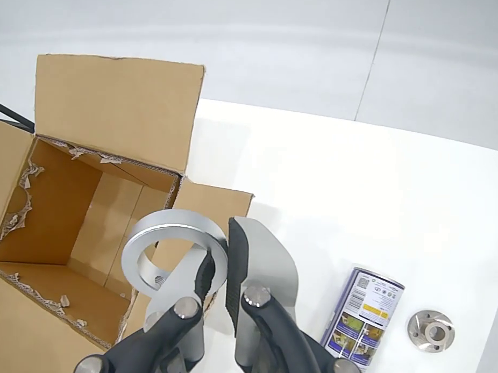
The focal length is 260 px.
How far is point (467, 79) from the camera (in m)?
0.91
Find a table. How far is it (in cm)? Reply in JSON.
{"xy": [428, 209], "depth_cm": 37.1}
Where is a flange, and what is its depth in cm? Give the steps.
Position in the image: (430, 331)
Endpoints: (431, 310), (431, 352)
Apparent size = 352 - 310 = 42 px
Real size ≈ 5.4 cm
Distance = focal length * real size / apparent size = 260 * 5.4 / 42 = 33.4 cm
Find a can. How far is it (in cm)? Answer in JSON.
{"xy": [363, 317], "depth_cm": 32.1}
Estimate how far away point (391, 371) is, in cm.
35.4
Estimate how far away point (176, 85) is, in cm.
30.0
